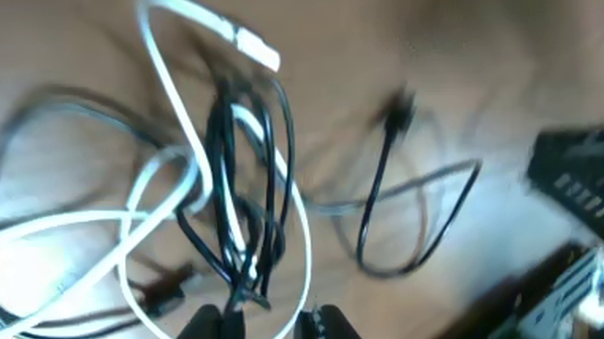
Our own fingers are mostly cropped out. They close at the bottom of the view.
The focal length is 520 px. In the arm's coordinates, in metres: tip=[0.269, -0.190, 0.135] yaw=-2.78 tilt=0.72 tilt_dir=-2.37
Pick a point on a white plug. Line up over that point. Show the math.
White plug: at (256, 54)
Where the gripper would land: (41, 180)
Error right in the image ≈ 0.106 m
Error up in the image ≈ 0.051 m
Image right, in the arm's axes = (cos(yaw), sin(yaw)) = (cos(-2.78), sin(-2.78)) = (-0.935, -0.354)
Image up, in the arm's axes = (-sin(yaw), cos(yaw)) = (0.354, -0.935)
Move = error right × image right + error up × image up = 0.106 × (-0.935, -0.354) + 0.051 × (0.354, -0.935) = (-0.081, -0.085) m
Target = tip + move = (0.269, -0.190) + (-0.081, -0.085) = (0.188, -0.275) m
Length of the move = √((-0.081)² + (-0.085)²) = 0.117 m
Lined up before moving (within 0.02 m)? 0.117 ≥ 0.02, so no
